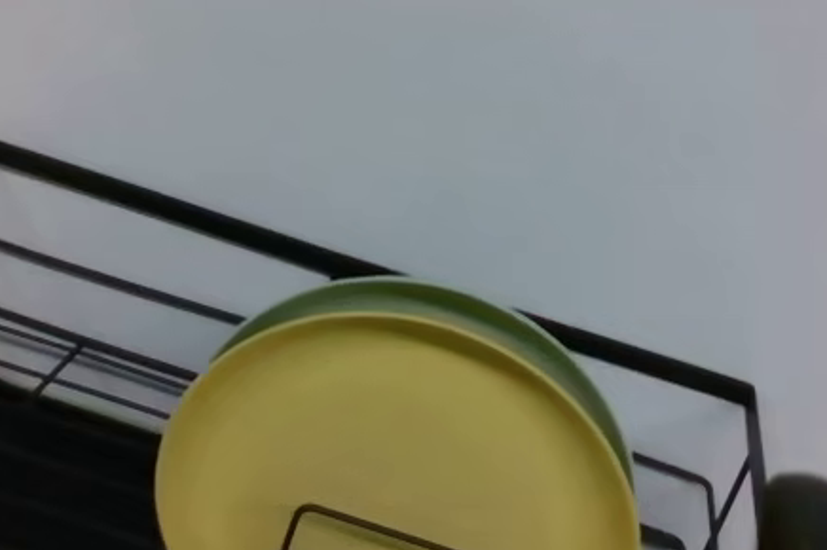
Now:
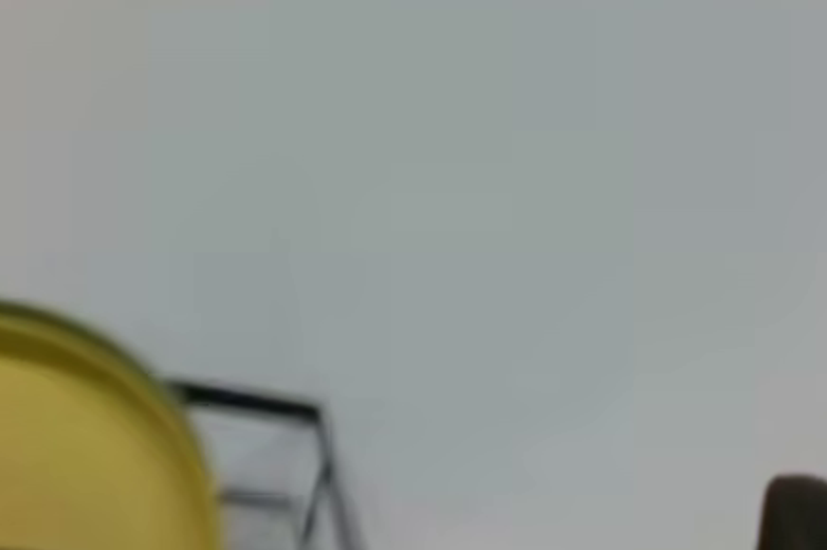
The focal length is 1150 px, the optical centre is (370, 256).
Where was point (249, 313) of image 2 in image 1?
[690, 292]
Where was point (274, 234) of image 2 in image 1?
[731, 214]
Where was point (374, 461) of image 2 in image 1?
[810, 457]
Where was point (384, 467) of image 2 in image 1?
[820, 464]
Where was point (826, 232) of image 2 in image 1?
out of view
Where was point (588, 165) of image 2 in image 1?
out of view
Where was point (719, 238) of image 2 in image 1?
out of view
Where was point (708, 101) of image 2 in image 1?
out of view
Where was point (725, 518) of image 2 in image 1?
out of view
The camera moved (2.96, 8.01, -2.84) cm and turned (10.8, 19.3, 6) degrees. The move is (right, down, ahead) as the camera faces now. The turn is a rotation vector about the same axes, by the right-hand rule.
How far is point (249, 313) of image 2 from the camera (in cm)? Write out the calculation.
Match in image 1: (690, 292)
Lens distortion: small
Corrected for the turn = (690, 292) rotated by (-10.8, -19.3, -6) degrees = (310, 496)
Shift in y = 496 − 313 = 183 px
Pixels from centre = 496 − 256 = 240 px
Depth = (focal length × move down − pixels from centre × move ahead) ÷ shift = (1150 × 8.01 − 240 × (-2.84)) ÷ 183 = (9211.5 − (-681.6)) ÷ 183 = 9893.1 ÷ 183 = 54.1 cm
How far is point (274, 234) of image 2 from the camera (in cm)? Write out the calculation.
Match in image 1: (731, 214)
Lens distortion: small
Corrected for the turn = (731, 214) rotated by (-10.8, -19.3, -6) degrees = (339, 414)
Shift in y = 414 − 234 = 180 px
Pixels from centre = 414 − 256 = 158 px
Depth = (focal length × move down − pixels from centre × move ahead) ÷ shift = (1150 × 8.01 − 158 × (-2.84)) ÷ 180 = (9211.5 − (-448.72)) ÷ 180 = 9660.22 ÷ 180 = 53.7 cm
